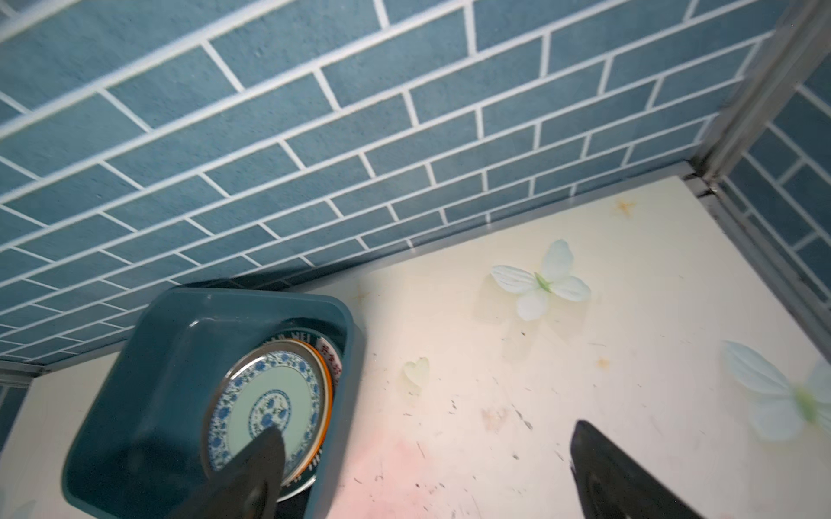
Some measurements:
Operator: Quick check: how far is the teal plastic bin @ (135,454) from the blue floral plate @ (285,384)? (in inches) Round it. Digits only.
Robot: 10
